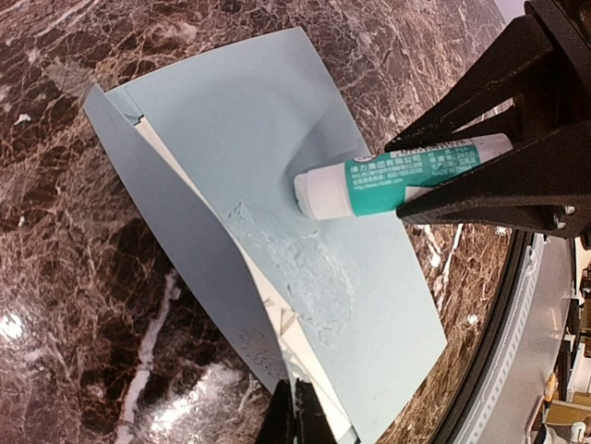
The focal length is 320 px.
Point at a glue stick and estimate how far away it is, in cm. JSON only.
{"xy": [366, 185], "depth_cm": 11.3}
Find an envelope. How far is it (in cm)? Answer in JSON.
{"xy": [323, 302], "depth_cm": 13.9}
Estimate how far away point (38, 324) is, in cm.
8.0
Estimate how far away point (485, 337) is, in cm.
24.0
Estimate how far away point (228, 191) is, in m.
0.12
